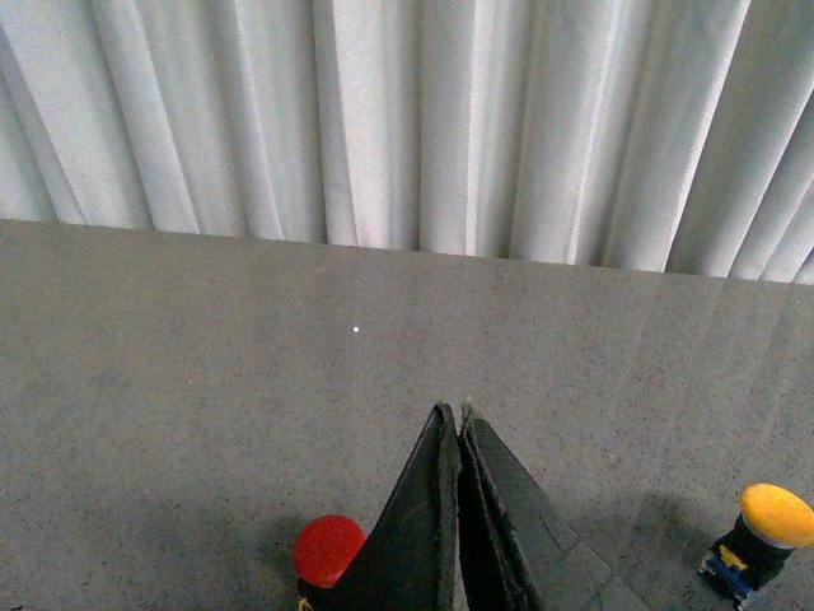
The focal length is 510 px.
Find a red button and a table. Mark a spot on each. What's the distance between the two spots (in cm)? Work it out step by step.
Red button: at (328, 549), depth ≈ 23.7 cm
Table: at (192, 358), depth ≈ 50.4 cm
Gap across the image ≈ 18.8 cm
Depth gap = 50.4 − 23.7 = 26.7 cm
Straight-line distance = √(gap across the image² + depth gap²) = √(18.8² + 26.7²) = 32.7 cm
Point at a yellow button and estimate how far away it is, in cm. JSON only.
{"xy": [776, 512], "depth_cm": 27.7}
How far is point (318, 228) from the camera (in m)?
0.717
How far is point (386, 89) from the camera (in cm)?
61.2
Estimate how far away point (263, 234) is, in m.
0.726
